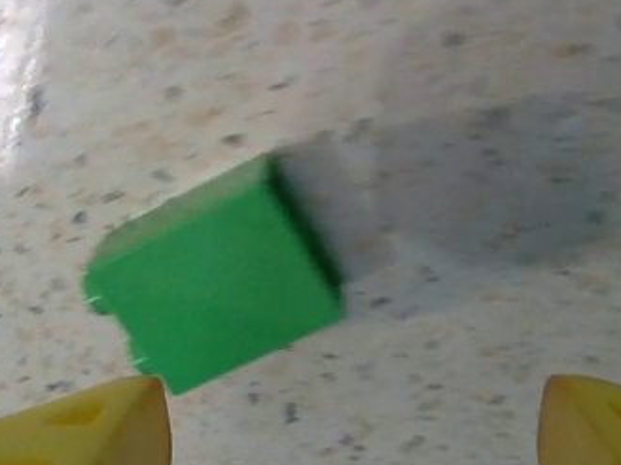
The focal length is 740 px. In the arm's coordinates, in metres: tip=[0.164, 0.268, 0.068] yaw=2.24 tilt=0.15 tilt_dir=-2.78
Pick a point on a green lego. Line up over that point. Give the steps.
Green lego: at (218, 271)
Spot straight below the gripper: (337, 220)
Gap right in the picture ≈ -0.022 m
Gap up in the picture ≈ -0.003 m
Picture right, in the arm's axes = (cos(yaw), sin(yaw)) = (cos(2.24), sin(2.24)) = (-0.620, 0.784)
Picture up, in the arm's axes = (-sin(yaw), cos(yaw)) = (-0.784, -0.620)
Move = gap right * picture right + gap up * picture up = -0.022 * (-0.620, 0.784) + (-0.003) * (-0.784, -0.620) = (0.016, -0.015) m
Goal = tip + move = (0.164, 0.268) + (0.016, -0.015) = (0.180, 0.253) m
Length of the move = sqrt(0.016^2 + (-0.015)^2) = 0.022 m
Lined up before the move (within 0.02 m)? 0.022 >= 0.02, so no
